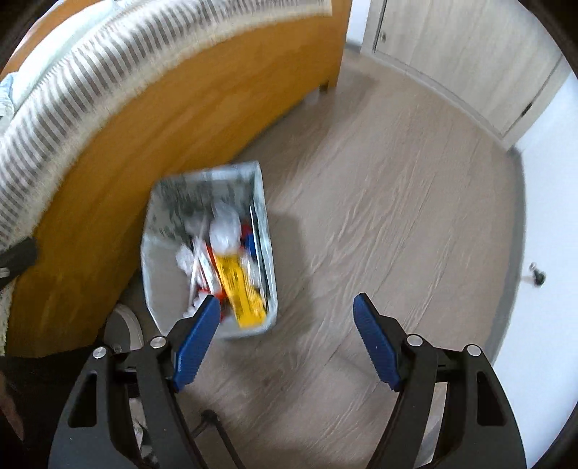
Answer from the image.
please estimate depth for the spot at pixel (346, 112)
Answer: ~66.4 cm
please estimate depth for the spot at pixel (276, 341)
Answer: ~47.2 cm
please estimate depth for the spot at pixel (437, 123)
Answer: ~65.1 cm
please estimate depth for the spot at pixel (236, 276)
Answer: ~45.0 cm
please estimate depth for the spot at pixel (96, 244)
Answer: ~30.9 cm
please estimate depth for the spot at pixel (411, 276)
Answer: ~49.5 cm
